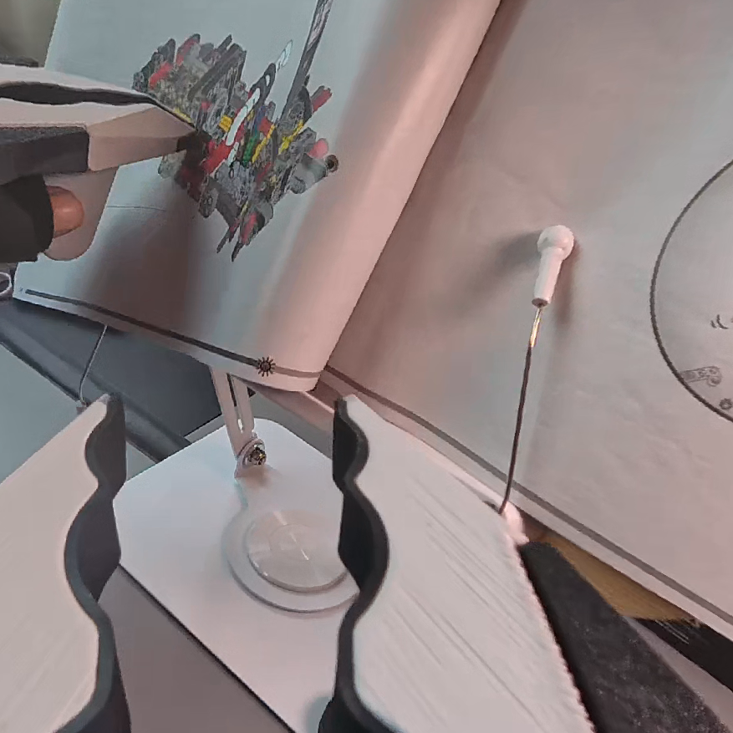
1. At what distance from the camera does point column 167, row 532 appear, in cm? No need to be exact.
~38 centimeters
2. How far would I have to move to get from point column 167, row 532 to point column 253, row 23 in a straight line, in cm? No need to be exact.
~27 centimeters
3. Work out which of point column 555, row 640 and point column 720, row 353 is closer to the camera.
point column 555, row 640
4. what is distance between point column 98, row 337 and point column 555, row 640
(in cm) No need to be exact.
~52 centimeters
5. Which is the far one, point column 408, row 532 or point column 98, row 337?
point column 98, row 337
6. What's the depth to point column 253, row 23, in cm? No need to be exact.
~26 centimeters
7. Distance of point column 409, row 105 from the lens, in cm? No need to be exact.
~24 centimeters
